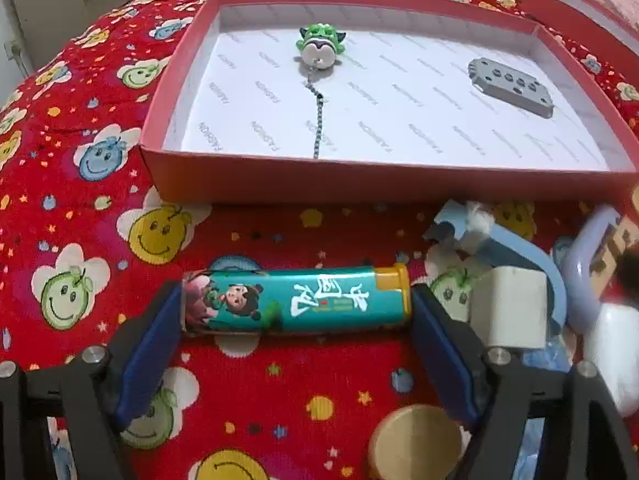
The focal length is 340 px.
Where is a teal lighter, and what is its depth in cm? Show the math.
Position in the image: (339, 298)
Endpoints: (295, 270), (297, 332)
Span in the image = sqrt((297 - 295)^2 + (332 - 270)^2) = 62 px
Actual span ≈ 2.1 cm
Distance = focal length * actual span / span in the image = 340 * 2.1 / 62 = 11.5 cm
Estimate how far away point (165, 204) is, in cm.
14.0
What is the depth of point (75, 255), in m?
0.124
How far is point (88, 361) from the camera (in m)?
0.066
